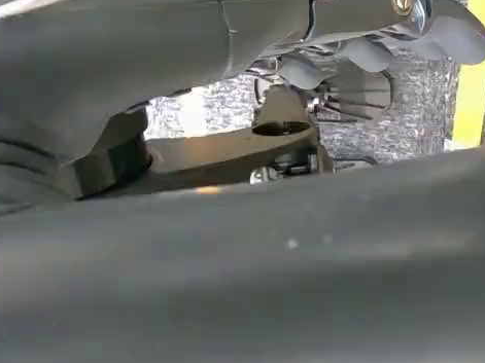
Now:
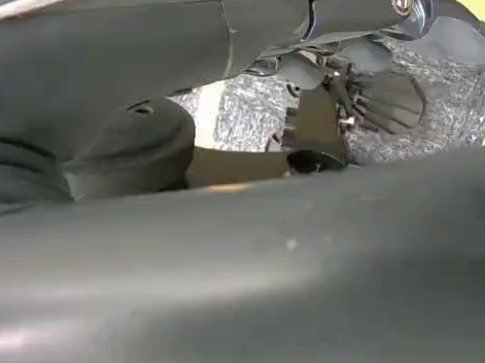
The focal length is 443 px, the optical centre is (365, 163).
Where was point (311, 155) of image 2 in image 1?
[277, 125]
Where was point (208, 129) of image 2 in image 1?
hidden
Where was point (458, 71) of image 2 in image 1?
hidden
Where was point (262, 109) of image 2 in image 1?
hidden
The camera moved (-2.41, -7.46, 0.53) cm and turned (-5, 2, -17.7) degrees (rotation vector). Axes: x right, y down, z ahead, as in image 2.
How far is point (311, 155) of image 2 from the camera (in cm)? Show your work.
Same point in image 1: (277, 125)
Lens distortion: small
Without the rotation = (277, 125) rotated by (5, -2, 17.7) degrees = (282, 58)
Shift in y = 58 - 155 = -97 px
Pixels from centre = 58 - 163 = -105 px
Depth = (focal length · move down - pixels from centre · move ahead) / shift = (443 · (-7.46) - (-105) · 0.53) / (-97) = (-3304.78 - (-55.65)) / (-97) = -3249.13 / (-97) = 33.5 cm
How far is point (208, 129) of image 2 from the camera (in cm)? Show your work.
Same point in image 1: hidden, so can't triangulate
Depth ≈ 74.9 cm
